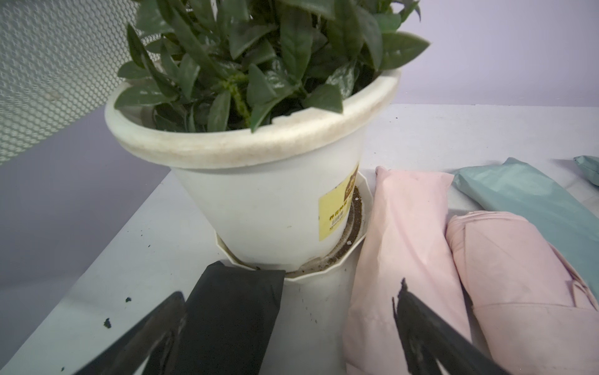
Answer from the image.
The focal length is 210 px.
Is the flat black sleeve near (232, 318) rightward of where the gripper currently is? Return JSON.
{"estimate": false}
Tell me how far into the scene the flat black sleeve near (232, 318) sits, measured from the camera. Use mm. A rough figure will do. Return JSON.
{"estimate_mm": 134}
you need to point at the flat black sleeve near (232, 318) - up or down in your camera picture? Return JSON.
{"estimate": "down"}
